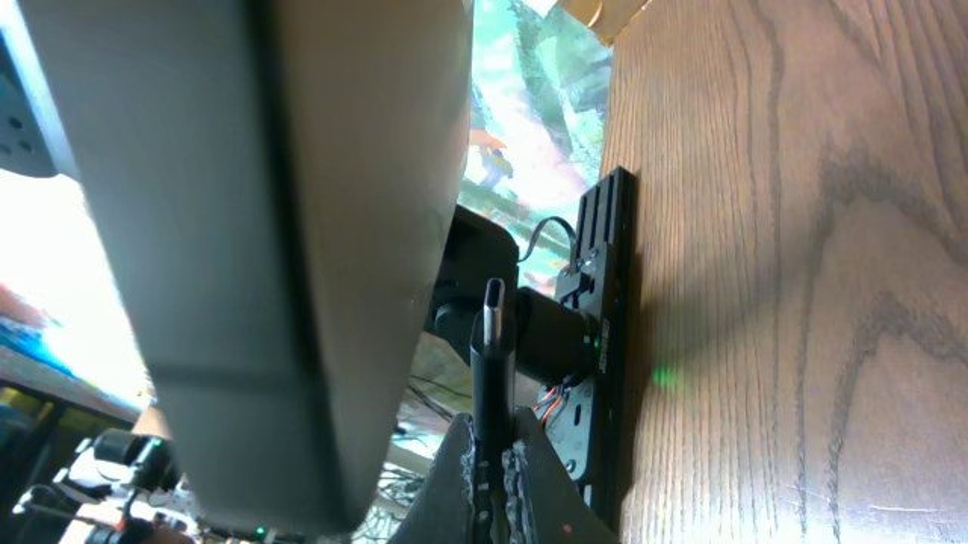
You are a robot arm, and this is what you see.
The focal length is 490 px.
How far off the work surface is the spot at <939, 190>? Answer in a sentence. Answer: Its height is 0 mm.
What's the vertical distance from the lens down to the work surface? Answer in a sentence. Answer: It's 232 mm up.
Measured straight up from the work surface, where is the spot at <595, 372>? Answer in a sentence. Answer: It's 28 mm up.
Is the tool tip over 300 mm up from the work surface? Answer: no
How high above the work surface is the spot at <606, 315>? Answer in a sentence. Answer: It's 25 mm up.
